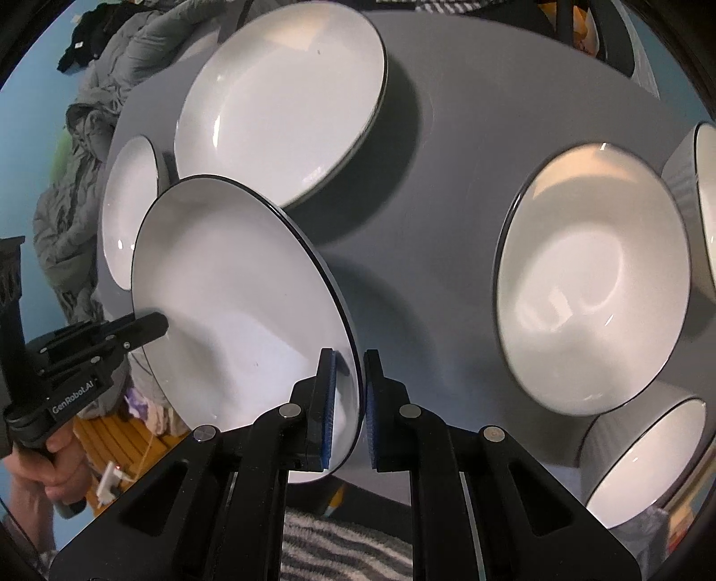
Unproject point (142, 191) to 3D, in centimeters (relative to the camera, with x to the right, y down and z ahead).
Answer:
(-21.4, -10.2, 21.3)

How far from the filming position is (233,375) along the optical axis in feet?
0.52

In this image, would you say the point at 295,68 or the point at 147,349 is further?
the point at 147,349

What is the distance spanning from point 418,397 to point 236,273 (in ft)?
0.41

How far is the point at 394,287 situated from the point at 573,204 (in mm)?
111

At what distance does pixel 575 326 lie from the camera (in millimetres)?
110

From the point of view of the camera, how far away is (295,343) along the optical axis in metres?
0.13

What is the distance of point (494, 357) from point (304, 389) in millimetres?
104

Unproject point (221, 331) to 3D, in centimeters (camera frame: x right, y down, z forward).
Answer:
(-7.8, 2.6, 15.6)

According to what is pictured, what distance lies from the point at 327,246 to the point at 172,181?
0.594 ft

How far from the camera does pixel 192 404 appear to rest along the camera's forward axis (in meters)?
0.16

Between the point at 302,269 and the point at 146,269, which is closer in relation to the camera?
the point at 302,269

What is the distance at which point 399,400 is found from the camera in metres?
0.08

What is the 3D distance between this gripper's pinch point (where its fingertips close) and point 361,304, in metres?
0.04

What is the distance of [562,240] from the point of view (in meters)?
0.11

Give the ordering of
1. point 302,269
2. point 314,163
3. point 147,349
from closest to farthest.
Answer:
point 302,269 < point 314,163 < point 147,349

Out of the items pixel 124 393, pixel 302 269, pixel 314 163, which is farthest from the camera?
pixel 124 393

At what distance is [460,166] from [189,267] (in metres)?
0.17

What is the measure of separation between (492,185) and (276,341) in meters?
0.14

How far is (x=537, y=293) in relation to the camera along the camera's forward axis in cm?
11.7

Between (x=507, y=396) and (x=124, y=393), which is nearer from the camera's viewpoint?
(x=507, y=396)

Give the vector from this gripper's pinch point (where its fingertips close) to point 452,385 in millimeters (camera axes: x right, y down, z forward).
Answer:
(59, 19, 14)

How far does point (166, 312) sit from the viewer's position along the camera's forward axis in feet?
0.53

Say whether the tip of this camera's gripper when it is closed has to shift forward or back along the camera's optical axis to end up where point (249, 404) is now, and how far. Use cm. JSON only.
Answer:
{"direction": "forward", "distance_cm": 2.5}

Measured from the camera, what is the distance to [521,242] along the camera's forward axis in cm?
11.7

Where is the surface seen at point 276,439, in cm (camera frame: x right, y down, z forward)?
(-1.9, 3.9, 6.2)

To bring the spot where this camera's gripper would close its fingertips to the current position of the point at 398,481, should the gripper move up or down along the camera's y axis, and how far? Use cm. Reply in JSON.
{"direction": "down", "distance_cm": 10.8}
